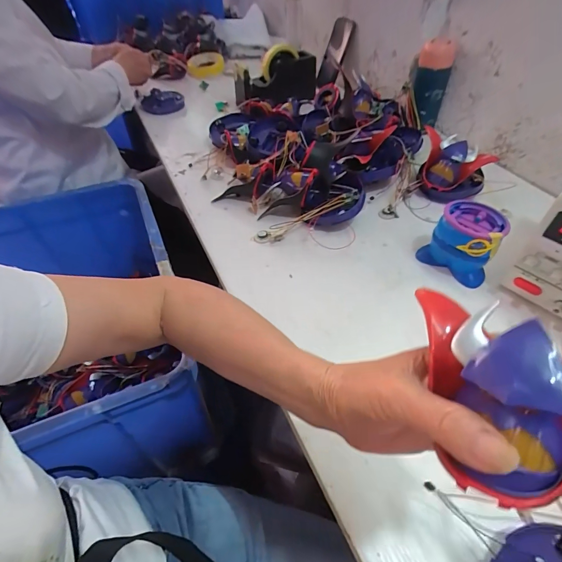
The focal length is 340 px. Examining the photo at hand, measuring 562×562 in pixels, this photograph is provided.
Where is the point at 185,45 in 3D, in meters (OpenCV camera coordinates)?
(-0.295, -0.726, 1.047)

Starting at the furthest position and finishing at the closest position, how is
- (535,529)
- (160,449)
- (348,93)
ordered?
1. (348,93)
2. (160,449)
3. (535,529)

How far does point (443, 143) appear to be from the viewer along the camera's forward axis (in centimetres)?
56.6

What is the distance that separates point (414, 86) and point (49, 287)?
29.98 inches

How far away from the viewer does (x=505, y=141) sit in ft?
2.145

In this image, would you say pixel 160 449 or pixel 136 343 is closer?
pixel 136 343

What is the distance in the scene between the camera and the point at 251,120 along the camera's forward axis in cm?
70.7

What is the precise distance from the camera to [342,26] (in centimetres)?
90.7

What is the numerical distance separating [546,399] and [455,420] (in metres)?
0.039

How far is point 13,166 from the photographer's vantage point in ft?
2.354

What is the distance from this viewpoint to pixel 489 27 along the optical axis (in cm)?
62.2

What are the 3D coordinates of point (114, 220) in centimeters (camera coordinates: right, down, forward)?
(-34.0, -12.3, 69.2)

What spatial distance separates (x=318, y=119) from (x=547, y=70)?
388mm

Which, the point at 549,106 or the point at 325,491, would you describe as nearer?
the point at 325,491

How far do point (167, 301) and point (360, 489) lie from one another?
25.1cm

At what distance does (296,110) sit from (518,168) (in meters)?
0.452

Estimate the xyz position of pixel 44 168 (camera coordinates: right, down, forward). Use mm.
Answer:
(-510, -242, 734)

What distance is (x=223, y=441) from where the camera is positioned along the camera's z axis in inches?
26.17

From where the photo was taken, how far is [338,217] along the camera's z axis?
0.533 meters

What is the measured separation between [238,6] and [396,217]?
1271 mm

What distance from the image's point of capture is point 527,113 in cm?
60.5

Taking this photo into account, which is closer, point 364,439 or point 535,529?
point 364,439

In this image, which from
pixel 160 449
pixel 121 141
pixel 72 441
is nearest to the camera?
pixel 72 441
